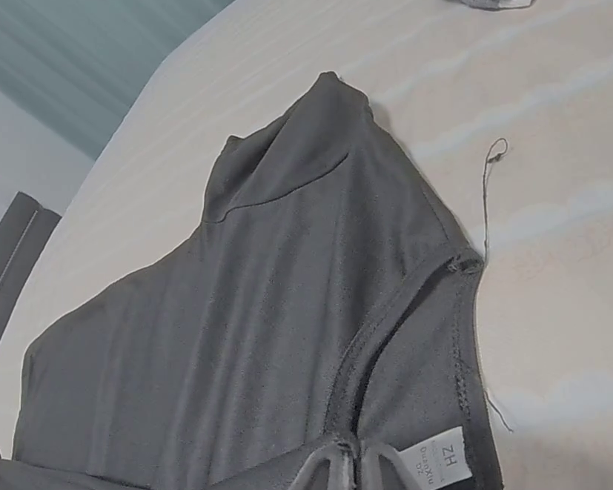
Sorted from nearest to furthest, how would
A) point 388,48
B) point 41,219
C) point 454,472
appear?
point 454,472
point 388,48
point 41,219

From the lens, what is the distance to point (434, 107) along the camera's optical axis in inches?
9.22

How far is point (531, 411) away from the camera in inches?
4.63

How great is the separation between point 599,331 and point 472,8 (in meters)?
0.277

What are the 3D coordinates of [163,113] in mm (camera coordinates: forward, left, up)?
(752, 297, 268)

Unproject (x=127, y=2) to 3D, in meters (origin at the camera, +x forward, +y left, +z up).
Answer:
(1.483, 0.818, 1.075)

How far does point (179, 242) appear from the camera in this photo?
365 mm

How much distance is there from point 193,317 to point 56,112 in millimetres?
2500

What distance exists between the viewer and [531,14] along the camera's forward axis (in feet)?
0.729

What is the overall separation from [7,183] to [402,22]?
255.4 cm

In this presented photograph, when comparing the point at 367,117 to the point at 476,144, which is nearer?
the point at 476,144

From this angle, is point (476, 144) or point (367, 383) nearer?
point (367, 383)

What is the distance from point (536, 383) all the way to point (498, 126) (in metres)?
0.139

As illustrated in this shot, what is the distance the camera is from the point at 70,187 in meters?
2.301

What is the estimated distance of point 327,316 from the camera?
0.624ft

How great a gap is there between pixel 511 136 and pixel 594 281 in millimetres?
95

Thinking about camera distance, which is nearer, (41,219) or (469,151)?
(469,151)

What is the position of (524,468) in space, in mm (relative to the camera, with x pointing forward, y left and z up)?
(109, -75, -78)

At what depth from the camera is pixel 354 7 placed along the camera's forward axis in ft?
1.387

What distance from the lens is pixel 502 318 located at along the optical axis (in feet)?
0.469

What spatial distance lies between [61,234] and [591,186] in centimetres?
100.5

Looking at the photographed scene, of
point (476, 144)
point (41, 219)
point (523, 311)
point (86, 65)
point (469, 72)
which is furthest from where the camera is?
point (41, 219)

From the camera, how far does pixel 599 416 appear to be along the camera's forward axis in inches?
3.99
